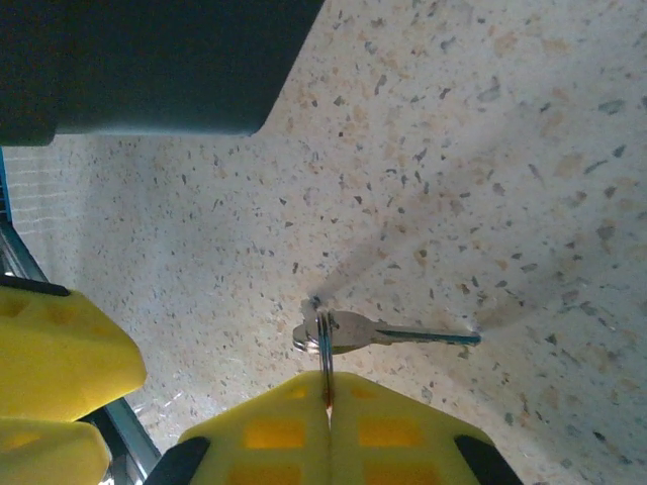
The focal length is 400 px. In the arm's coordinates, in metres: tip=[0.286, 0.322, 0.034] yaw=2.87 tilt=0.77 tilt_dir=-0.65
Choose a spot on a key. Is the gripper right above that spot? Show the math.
Key: at (394, 331)
Spot straight below the gripper: (389, 356)
Gap right in the picture: about 0.003 m
Gap up in the picture: about 0.009 m
Picture right, in the arm's axes = (cos(yaw), sin(yaw)) = (cos(2.87), sin(2.87)) = (-0.963, 0.268)
Picture up, in the arm's axes = (-sin(yaw), cos(yaw)) = (-0.268, -0.963)
Move = gap right * picture right + gap up * picture up = 0.003 * (-0.963, 0.268) + 0.009 * (-0.268, -0.963) = (-0.005, -0.008) m
Target = tip + move = (0.286, 0.322) + (-0.005, -0.008) = (0.281, 0.314) m
Distance to move = sqrt((-0.005)^2 + (-0.008)^2) = 0.009 m
Lined up (within 0.02 m)? 0.009 < 0.02, so yes
